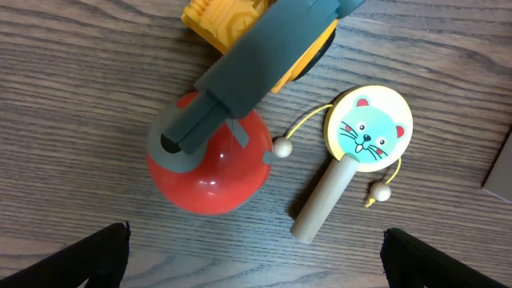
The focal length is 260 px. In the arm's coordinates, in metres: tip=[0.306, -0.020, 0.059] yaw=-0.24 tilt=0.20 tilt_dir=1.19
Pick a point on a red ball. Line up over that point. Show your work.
Red ball: at (209, 190)
Where the gripper would land: (253, 170)
Error right in the image: about -0.019 m
Error up in the image: about 0.013 m (measured in the arm's xy plane; from this camera angle, the point appears below the landing spot)
Image right, in the arm's axes = (cos(yaw), sin(yaw)) = (cos(-0.24), sin(-0.24)) = (0.971, -0.238)
Image up, in the arm's axes = (-sin(yaw), cos(yaw)) = (0.238, 0.971)
Move = error right * image right + error up * image up = -0.019 * (0.971, -0.238) + 0.013 * (0.238, 0.971) = (-0.015, 0.017) m
Target = tip + move = (0.306, -0.020) + (-0.015, 0.017) = (0.291, -0.003) m
Length of the move = sqrt((-0.015)^2 + 0.017^2) = 0.023 m
Already lined up (within 0.02 m)? 0.023 >= 0.02, so no
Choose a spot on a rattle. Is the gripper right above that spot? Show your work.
Rattle: at (369, 119)
Where the gripper would land: (253, 170)
Error right in the image: about 0.065 m
Error up in the image: about 0.034 m
Image right, in the arm's axes = (cos(yaw), sin(yaw)) = (cos(-0.24), sin(-0.24)) = (0.971, -0.238)
Image up, in the arm's axes = (-sin(yaw), cos(yaw)) = (0.238, 0.971)
Move = error right * image right + error up * image up = 0.065 * (0.971, -0.238) + 0.034 * (0.238, 0.971) = (0.071, 0.018) m
Target = tip + move = (0.306, -0.020) + (0.071, 0.018) = (0.377, -0.002) m
Length of the move = sqrt(0.071^2 + 0.018^2) = 0.073 m
Lined up (within 0.02 m)? 0.073 >= 0.02, so no
